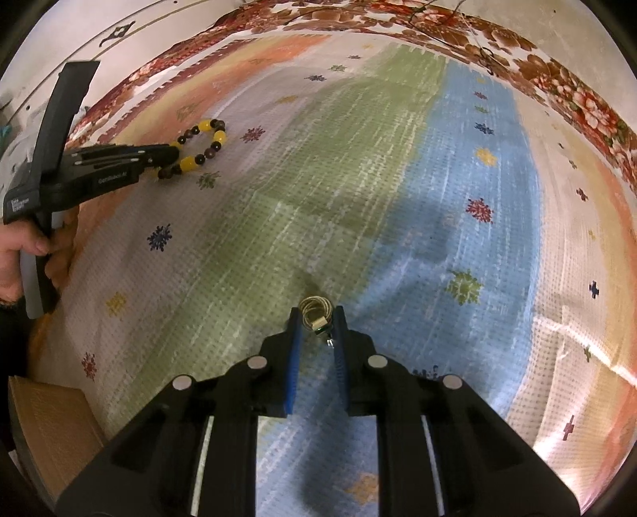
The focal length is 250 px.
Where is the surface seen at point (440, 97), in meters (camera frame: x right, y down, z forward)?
(0.139, -0.183, 0.209)

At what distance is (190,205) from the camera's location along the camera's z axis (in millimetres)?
158

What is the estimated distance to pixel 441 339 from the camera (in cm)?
10.9

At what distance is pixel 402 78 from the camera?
231 mm

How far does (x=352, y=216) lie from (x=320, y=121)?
0.105m

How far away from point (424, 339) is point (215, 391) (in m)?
0.097

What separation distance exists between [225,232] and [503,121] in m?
0.314

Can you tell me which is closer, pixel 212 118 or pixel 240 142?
pixel 240 142

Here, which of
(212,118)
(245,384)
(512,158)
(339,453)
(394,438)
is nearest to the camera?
(394,438)

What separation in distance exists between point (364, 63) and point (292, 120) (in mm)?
179

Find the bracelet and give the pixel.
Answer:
(218, 137)

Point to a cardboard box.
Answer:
(52, 421)

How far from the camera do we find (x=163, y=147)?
0.176 m

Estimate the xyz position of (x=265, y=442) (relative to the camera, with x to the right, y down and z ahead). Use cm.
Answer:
(-2.6, 9.1, 9.3)

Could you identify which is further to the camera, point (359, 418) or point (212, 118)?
point (212, 118)

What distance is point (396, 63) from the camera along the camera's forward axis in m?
0.255

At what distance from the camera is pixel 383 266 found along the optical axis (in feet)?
0.423

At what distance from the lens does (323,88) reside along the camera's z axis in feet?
0.713

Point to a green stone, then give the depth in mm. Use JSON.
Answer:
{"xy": [315, 309], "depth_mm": 123}

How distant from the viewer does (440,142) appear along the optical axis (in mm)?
170
